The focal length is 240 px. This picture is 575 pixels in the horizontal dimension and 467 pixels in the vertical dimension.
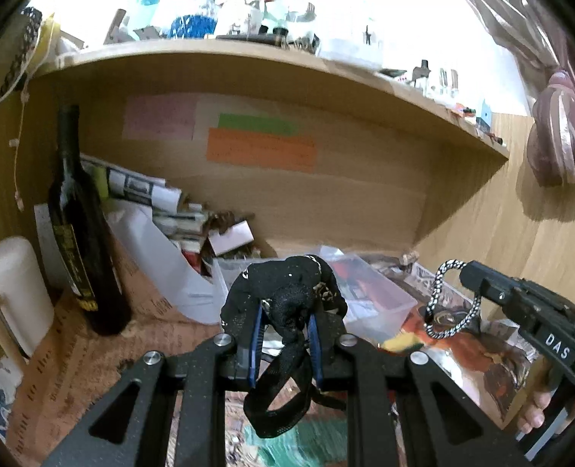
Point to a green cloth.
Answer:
(301, 447)

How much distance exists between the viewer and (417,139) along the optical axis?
0.456m

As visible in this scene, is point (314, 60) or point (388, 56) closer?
point (314, 60)

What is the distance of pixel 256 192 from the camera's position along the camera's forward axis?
442mm

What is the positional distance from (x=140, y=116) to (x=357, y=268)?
19.48 inches

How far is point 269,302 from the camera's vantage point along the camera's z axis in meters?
0.097

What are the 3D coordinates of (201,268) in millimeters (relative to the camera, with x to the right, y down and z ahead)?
(-145, 60, 376)

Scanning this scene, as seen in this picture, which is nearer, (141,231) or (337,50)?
(337,50)

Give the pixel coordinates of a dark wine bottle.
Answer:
[80, 234]

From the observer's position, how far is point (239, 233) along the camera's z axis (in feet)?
1.278

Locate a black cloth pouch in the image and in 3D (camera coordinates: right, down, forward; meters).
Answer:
(286,292), at (-0.001, 0.025, 0.097)

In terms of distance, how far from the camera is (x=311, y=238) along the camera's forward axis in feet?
1.654

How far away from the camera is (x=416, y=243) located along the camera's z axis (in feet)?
1.822

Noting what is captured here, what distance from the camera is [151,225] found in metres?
0.287

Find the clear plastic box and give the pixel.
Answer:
[377, 295]

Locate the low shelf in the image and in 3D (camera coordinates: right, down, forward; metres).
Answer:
(248, 62), at (-0.039, -0.172, 0.189)

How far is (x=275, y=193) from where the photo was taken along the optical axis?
45.0 cm

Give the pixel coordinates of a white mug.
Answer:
[15,292]

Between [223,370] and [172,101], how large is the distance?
434 millimetres

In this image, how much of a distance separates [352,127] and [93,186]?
17.65 inches

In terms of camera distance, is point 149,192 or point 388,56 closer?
point 149,192

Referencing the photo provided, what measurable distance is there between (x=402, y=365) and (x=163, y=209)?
328 millimetres

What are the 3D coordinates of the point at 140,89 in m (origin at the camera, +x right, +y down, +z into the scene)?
(-0.260, -0.258, 0.299)
